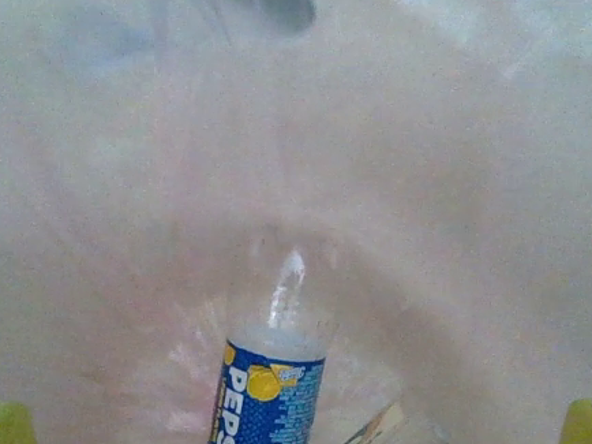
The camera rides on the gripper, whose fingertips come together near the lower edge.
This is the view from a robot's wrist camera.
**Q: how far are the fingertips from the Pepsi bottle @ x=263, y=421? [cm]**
20 cm

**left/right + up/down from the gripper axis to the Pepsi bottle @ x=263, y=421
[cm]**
left: 1 cm and down: 14 cm

